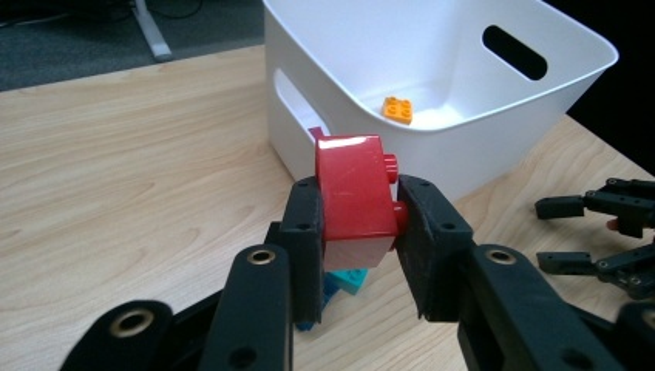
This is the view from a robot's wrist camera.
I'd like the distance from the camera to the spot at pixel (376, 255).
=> 10.9 cm
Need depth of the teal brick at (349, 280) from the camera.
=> 25.5 cm
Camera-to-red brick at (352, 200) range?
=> 9.9 cm
